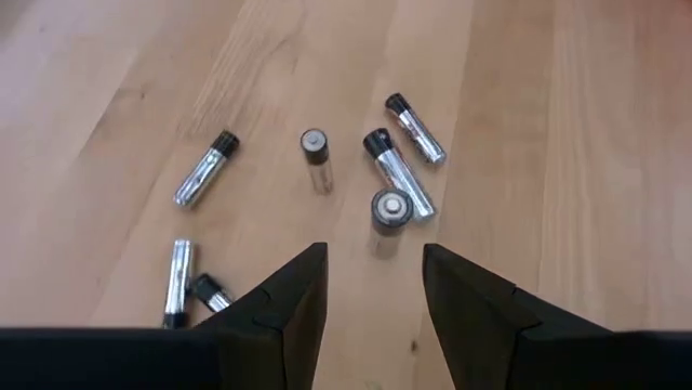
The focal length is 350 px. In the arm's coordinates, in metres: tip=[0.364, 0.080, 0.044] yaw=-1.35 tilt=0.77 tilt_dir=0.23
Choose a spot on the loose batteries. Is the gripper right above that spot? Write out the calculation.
Loose batteries: pixel (391, 206)
Where the gripper would land: (373, 287)
Error right in the picture ~ 0.005 m
Error up in the picture ~ 0.018 m
Picture right, in the arm's axes = (cos(yaw), sin(yaw)) = (cos(-1.35), sin(-1.35)) = (0.219, -0.976)
Picture up, in the arm's axes = (-sin(yaw), cos(yaw)) = (0.976, 0.219)
Move = error right * picture right + error up * picture up = 0.005 * (0.219, -0.976) + 0.018 * (0.976, 0.219) = (0.019, -0.001) m
New position = tip + move = (0.364, 0.080) + (0.019, -0.001) = (0.383, 0.079) m
Length of the move = sqrt(0.019**2 + (-0.001)**2) = 0.019 m
Lined up (within 0.02 m)? 0.019 < 0.02, so yes
